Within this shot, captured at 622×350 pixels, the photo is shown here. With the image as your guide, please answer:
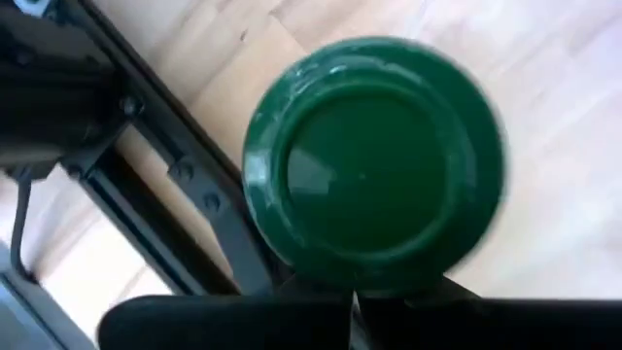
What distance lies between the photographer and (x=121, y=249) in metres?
0.210

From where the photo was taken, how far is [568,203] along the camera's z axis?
0.149 m

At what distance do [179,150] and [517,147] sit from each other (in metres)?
0.170

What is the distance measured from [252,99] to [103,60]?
0.076 metres

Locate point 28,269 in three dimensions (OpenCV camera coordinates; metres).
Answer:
(-0.220, 0.071, 0.240)

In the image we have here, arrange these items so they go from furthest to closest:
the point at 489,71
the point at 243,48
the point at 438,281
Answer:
the point at 243,48
the point at 489,71
the point at 438,281

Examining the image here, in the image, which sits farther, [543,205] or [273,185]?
[543,205]

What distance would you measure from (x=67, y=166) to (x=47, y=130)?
33 millimetres

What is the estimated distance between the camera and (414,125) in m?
0.060

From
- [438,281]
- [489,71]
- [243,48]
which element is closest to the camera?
[438,281]

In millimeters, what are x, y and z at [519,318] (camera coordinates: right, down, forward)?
(23, 15, 34)

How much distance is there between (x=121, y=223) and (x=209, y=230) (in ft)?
0.175

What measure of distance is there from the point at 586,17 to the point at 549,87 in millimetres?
30

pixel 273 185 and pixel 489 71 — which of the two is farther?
pixel 489 71

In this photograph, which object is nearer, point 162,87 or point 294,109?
point 294,109

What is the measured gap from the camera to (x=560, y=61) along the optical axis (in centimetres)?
13.7

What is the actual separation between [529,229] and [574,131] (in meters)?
0.050

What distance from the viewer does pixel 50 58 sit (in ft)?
0.427

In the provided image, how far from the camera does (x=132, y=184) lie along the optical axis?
0.188 meters

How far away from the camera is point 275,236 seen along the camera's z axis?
66 millimetres

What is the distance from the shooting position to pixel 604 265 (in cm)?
15.2

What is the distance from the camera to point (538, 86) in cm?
14.1

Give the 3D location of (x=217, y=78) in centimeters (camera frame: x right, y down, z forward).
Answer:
(-5.4, -5.5, 17.3)
